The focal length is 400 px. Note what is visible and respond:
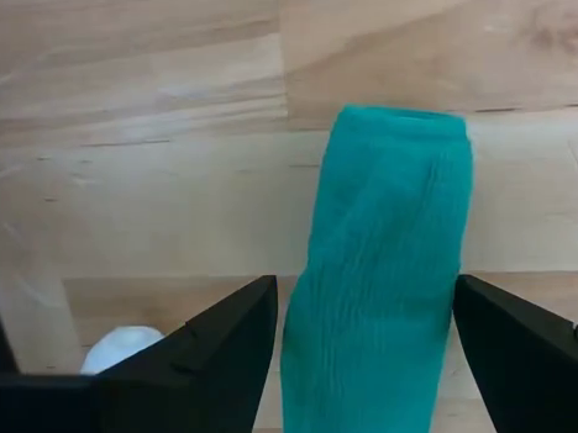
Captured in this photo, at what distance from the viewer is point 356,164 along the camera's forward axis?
0.084m

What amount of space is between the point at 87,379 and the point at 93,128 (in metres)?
0.101

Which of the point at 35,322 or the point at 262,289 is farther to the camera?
the point at 35,322

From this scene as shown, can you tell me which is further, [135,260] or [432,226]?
[135,260]

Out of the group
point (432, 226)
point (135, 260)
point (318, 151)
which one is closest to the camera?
point (432, 226)

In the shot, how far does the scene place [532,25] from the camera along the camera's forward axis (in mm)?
88

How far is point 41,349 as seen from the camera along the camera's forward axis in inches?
6.19

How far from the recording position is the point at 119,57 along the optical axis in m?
0.114

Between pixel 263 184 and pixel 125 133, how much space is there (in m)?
0.043

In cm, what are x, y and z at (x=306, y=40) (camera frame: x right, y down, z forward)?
(0.5, -4.5, 10.1)

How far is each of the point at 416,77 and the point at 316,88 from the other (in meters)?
0.026

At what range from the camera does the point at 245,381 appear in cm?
8.1

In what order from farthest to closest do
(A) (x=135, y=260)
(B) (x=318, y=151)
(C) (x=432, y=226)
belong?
(A) (x=135, y=260), (B) (x=318, y=151), (C) (x=432, y=226)

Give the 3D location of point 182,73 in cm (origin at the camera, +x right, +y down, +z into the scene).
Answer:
(-2.8, -3.9, 11.1)

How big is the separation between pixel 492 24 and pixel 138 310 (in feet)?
0.446

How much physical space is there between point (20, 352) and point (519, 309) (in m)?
0.172

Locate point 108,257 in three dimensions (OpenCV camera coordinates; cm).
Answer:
(-5.9, 1.3, 13.7)

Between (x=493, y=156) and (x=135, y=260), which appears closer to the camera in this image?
(x=493, y=156)

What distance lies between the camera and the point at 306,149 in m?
0.110

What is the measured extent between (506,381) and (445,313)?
0.069 feet

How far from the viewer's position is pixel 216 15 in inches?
4.10

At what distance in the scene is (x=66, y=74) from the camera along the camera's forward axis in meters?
0.119

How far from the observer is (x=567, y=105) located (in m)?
0.091
